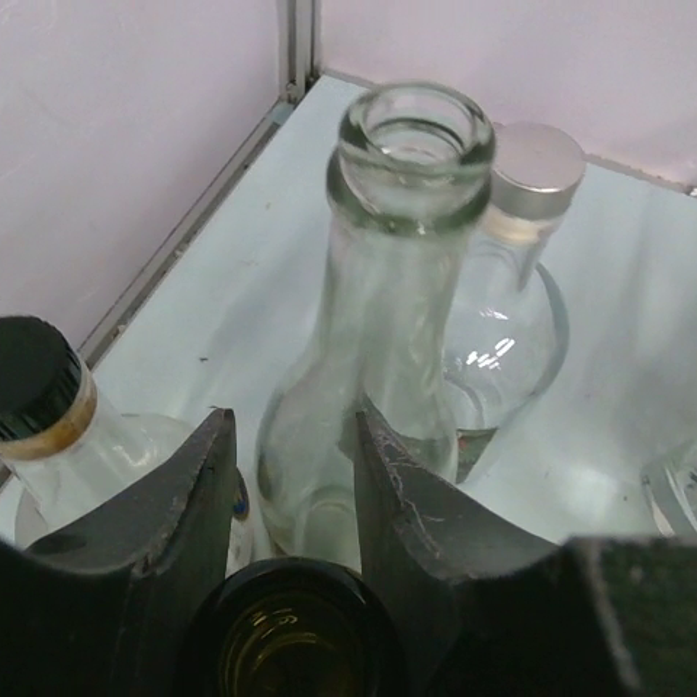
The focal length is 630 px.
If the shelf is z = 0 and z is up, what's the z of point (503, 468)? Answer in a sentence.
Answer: It's 0.0 cm up.
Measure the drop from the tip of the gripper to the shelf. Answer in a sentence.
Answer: The tips are 23.8 cm up.
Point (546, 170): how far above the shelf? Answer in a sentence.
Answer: It's 23.2 cm up.
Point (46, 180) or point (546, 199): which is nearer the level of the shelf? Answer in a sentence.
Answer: It's point (46, 180).
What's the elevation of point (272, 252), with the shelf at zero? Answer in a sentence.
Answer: Its height is 0.0 cm.
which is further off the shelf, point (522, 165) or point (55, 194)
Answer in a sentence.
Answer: Point (522, 165) is higher.
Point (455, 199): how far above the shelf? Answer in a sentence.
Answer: Its height is 29.3 cm.
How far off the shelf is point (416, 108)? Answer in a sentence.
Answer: It's 29.9 cm up.
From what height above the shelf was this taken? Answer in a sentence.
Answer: The camera is at 37.5 cm.
